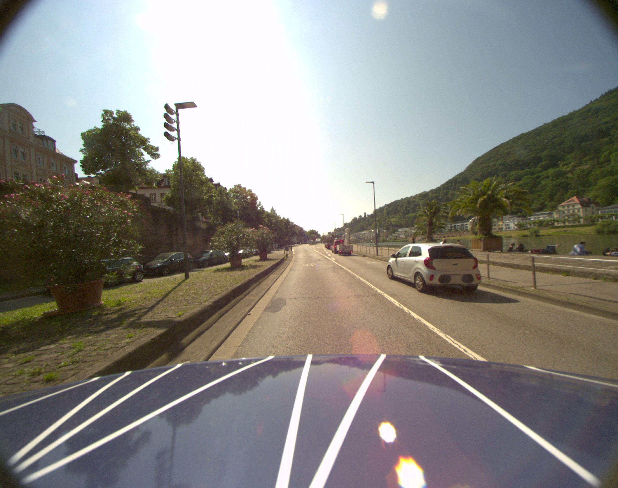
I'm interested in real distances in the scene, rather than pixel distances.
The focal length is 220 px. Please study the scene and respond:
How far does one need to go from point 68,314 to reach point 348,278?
8962 millimetres

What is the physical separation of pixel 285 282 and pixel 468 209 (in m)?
14.0

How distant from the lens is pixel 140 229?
4933 millimetres

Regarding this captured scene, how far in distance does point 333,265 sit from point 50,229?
46.2ft

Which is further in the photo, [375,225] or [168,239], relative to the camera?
[375,225]

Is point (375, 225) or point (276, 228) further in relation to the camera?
point (276, 228)

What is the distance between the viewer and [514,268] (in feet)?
30.3

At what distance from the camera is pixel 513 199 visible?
1413 cm

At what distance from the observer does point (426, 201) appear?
84.2 ft

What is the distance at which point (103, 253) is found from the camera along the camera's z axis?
439 cm

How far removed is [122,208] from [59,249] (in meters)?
1.39

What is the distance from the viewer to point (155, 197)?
4995cm

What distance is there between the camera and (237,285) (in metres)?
6.91

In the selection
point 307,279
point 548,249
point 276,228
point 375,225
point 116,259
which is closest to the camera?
point 116,259

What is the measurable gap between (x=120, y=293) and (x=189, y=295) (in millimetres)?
3462

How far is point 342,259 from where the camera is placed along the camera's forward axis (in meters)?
22.2

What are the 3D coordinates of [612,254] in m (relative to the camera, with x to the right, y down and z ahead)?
(15.73, 0.40, 11.29)

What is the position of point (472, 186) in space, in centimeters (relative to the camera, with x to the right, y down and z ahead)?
(1146, -423, 1532)

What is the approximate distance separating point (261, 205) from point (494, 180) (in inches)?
1489

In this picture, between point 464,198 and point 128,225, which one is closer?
point 128,225

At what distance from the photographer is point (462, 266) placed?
567 cm

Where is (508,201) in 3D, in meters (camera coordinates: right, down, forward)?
(13.55, -3.05, 14.80)

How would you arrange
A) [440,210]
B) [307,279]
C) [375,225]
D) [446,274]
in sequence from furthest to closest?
[440,210] > [375,225] > [307,279] > [446,274]
